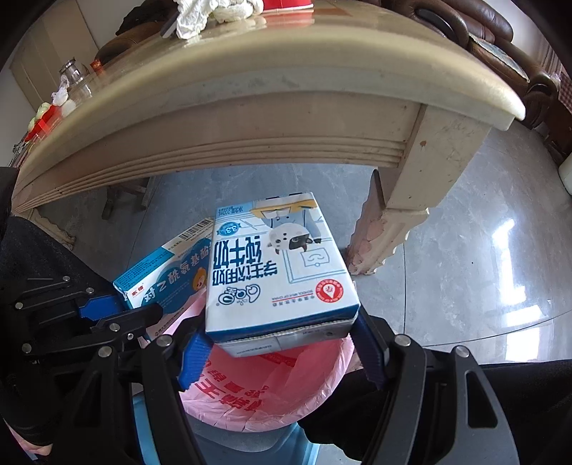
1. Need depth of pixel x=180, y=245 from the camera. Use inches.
6.3 inches
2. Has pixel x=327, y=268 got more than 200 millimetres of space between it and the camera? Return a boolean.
False
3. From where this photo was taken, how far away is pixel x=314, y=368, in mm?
242 millimetres
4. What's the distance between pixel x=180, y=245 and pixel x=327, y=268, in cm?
12.1 centimetres
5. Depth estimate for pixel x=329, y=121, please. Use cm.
13.8 centimetres
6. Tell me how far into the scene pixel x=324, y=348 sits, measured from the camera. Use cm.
24.5 centimetres
